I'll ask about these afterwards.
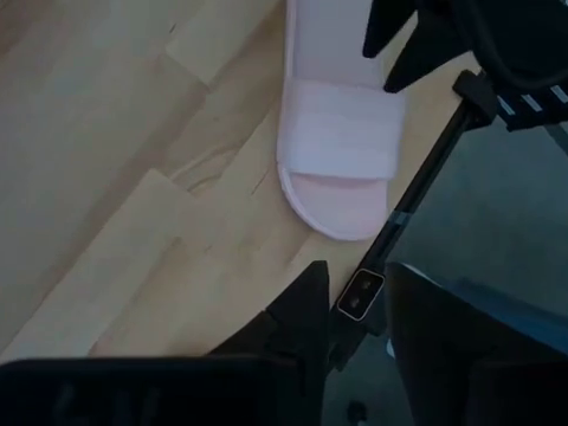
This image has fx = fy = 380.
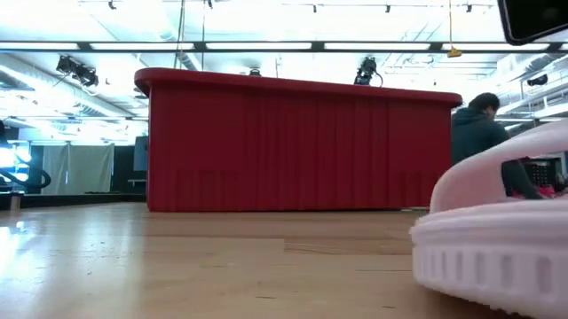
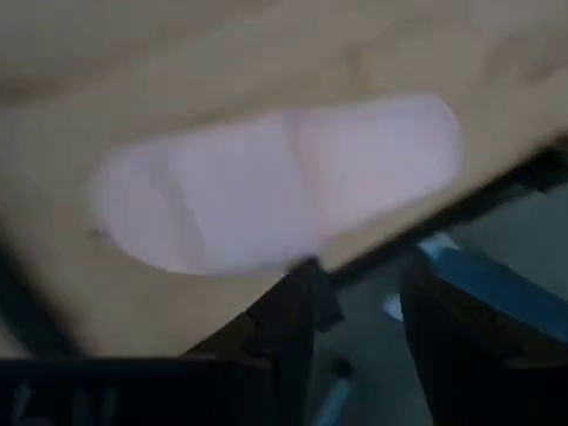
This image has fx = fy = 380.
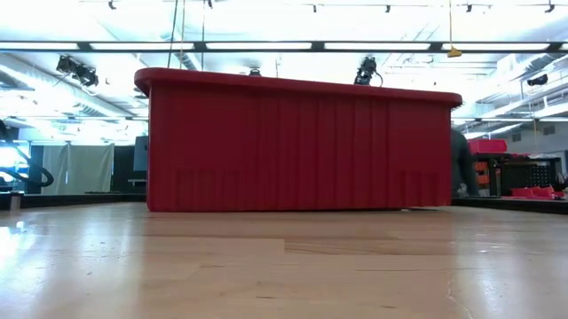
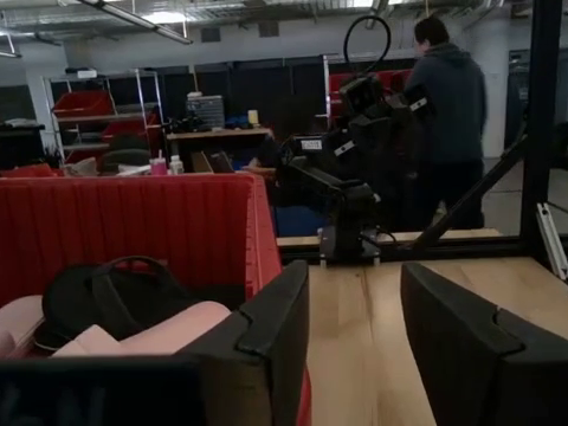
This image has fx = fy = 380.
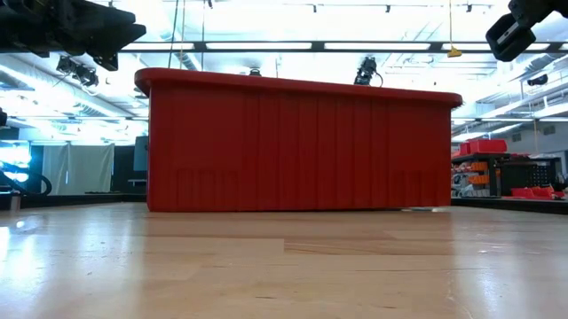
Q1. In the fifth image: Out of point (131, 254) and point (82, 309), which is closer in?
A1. Point (82, 309)

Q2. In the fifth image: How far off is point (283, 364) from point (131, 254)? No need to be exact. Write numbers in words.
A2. Sixty-five centimetres

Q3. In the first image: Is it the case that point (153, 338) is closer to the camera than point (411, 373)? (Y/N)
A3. N

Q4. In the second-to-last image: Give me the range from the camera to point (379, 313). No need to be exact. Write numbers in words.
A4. Fifty-eight centimetres

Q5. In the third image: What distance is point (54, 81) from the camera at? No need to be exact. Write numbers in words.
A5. Twenty-five centimetres

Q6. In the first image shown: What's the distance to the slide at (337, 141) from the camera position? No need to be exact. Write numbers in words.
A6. Thirty-four centimetres

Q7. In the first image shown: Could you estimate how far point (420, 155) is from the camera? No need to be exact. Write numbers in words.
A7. Thirty-nine centimetres

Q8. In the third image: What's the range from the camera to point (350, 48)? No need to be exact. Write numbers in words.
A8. Twenty-nine centimetres

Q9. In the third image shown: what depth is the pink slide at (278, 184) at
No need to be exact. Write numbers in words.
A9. Twenty-nine centimetres

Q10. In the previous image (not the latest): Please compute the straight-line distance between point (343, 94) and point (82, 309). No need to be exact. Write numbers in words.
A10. Forty-nine centimetres

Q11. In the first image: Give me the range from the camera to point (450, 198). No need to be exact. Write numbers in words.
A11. One hundred thirty centimetres

